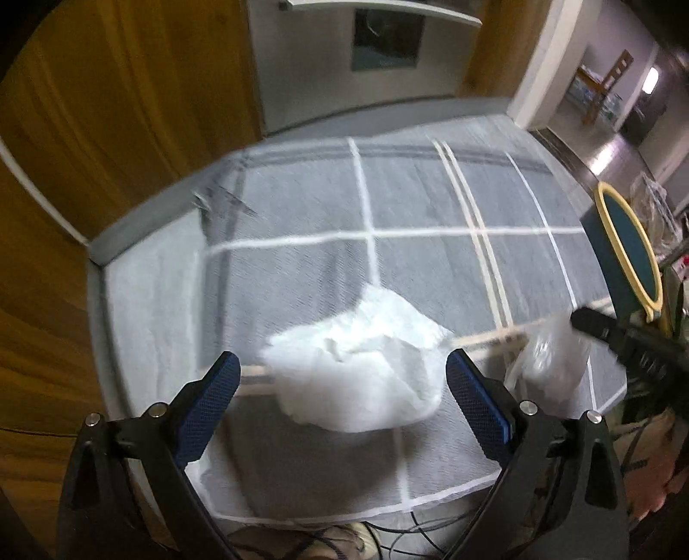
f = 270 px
Measured from the camera, the closer of the crumpled tissue at (357, 365) and pixel (560, 256) is the crumpled tissue at (357, 365).
Comparing how far pixel (321, 187) and pixel (349, 285) are from the camera, the nearer is pixel (349, 285).
The estimated depth of pixel (388, 190) from the camera is 0.27 m.
As for pixel (498, 450) and pixel (318, 379), the farther away is pixel (318, 379).
The depth at pixel (398, 106) is 0.58 m.
Measured point to point, pixel (318, 379) and the crumpled tissue at (357, 365) are 0.03 m apart.
